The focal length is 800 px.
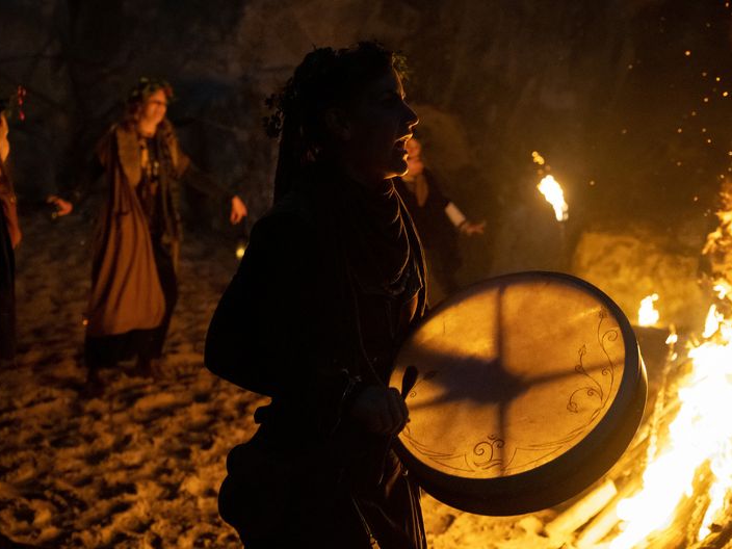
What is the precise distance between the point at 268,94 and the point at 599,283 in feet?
14.2

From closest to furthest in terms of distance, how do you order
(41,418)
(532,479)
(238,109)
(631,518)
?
(532,479) → (631,518) → (41,418) → (238,109)

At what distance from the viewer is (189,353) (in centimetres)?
655

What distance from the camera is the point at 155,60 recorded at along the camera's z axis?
1051cm

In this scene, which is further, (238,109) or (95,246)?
(238,109)

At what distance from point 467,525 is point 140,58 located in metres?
8.50

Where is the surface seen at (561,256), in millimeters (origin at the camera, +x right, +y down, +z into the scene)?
(1643, -152, 6656)

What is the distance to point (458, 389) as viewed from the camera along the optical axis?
2258 mm

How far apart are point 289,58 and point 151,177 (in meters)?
3.48

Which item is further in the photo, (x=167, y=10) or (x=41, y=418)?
(x=167, y=10)

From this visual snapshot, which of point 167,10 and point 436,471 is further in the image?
point 167,10

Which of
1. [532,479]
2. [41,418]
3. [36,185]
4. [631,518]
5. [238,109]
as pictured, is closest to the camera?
[532,479]

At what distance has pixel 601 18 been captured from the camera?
6474mm

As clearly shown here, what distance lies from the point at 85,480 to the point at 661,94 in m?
4.83

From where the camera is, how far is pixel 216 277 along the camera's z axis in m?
8.64

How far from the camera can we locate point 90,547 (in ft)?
13.2

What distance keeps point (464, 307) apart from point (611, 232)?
434 centimetres

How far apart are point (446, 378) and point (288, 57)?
705 cm

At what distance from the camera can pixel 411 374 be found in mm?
1990

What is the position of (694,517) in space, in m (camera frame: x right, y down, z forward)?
(1.45, 1.07, 3.50)

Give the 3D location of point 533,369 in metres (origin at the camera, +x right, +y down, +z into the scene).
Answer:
(0.47, 0.26, 2.21)

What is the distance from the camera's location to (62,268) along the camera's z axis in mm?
8605

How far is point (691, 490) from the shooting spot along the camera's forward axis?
11.8ft
